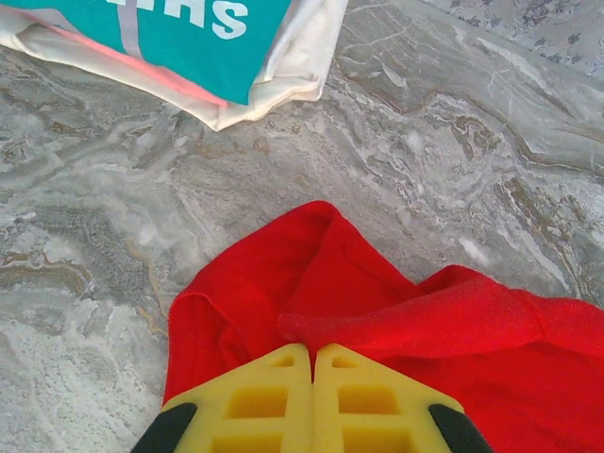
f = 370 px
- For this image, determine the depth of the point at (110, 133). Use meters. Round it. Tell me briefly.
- The point at (110, 133) sits 0.27 m from the camera.
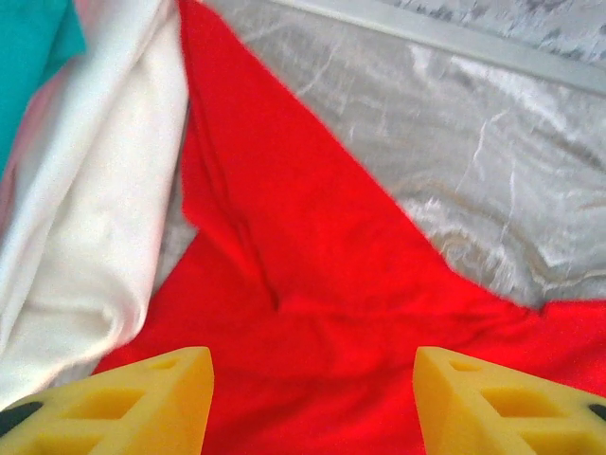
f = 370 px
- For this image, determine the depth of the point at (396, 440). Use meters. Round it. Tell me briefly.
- The point at (396, 440) sits 0.18 m from the camera.
